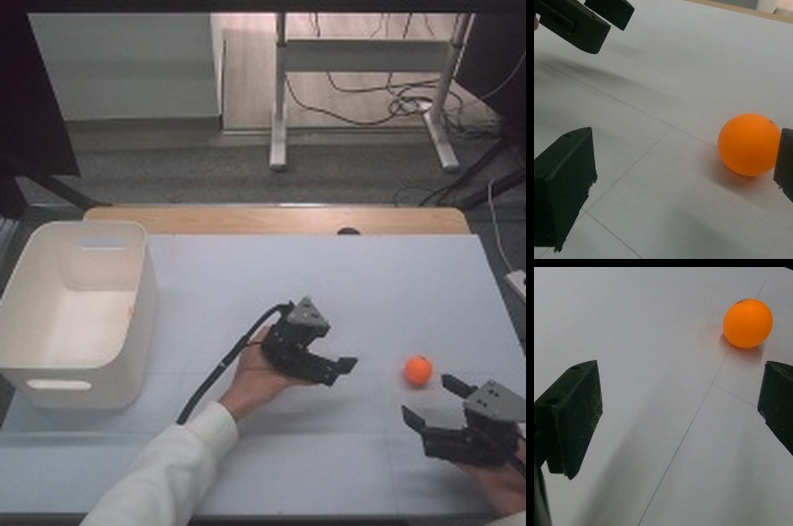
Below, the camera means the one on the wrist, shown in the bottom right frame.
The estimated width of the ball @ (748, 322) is 4.0 cm.
